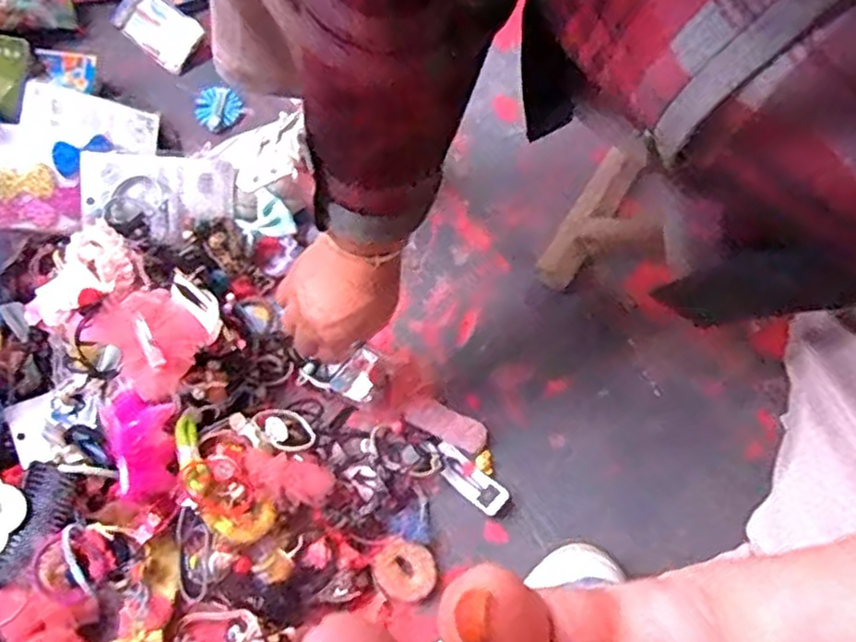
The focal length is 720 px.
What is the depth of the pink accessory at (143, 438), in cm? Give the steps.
Opposite edges: (136, 392), (133, 501)
Physical size ~ 8.8 cm
Size in pixels = sqrt((136 - 133)**2 + (501 - 392)**2) = 109 px
Depth = focal length * physical size / size in pixels = 720 * 8.8 / 109 = 58.1 cm
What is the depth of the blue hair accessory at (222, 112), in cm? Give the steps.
Opposite edges: (193, 109), (245, 109)
Physical size ~ 5.4 cm
Size in pixels = 245 - 193 = 52 px
Depth = focal length * physical size / size in pixels = 720 * 5.4 / 52 = 74.8 cm
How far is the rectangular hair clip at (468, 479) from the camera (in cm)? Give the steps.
Opposite edges: (435, 447), (506, 505)
Physical size ~ 7.9 cm
Size in pixels = sqrt((506 - 435)**2 + (505 - 447)**2) = 92 px
Depth = focal length * physical size / size in pixels = 720 * 7.9 / 92 = 61.8 cm
